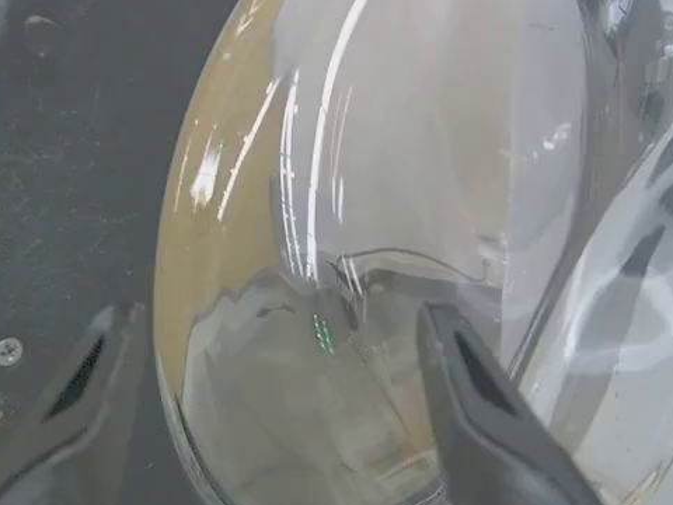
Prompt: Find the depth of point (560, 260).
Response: Its depth is about 0.248 metres.

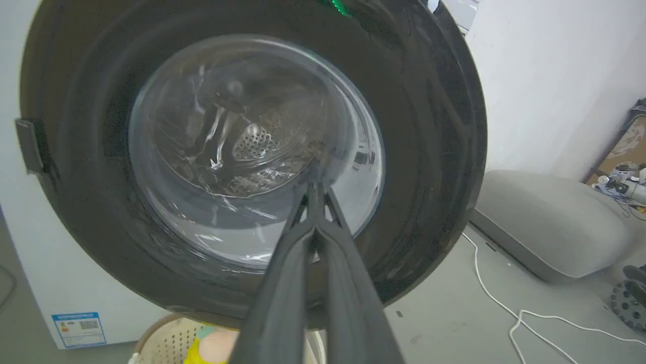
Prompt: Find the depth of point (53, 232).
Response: Its depth is about 0.323 metres.

